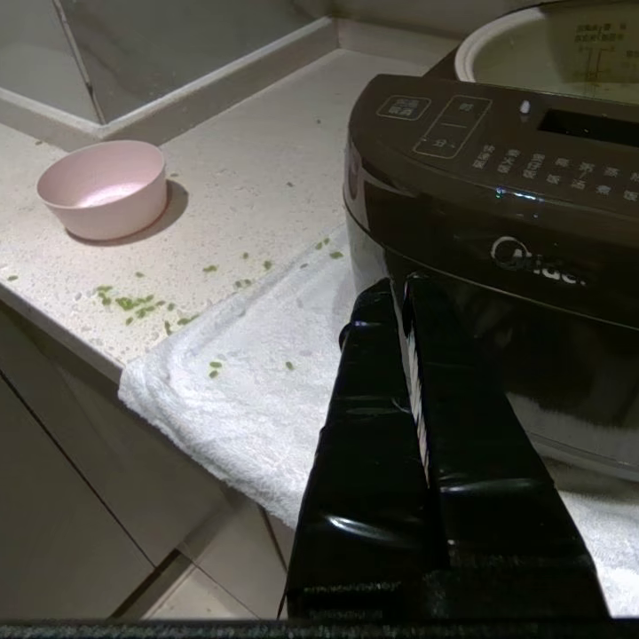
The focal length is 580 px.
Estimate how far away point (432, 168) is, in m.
0.235
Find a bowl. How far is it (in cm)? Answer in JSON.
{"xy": [106, 178], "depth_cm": 58.7}
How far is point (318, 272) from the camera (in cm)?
47.7
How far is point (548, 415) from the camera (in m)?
0.274
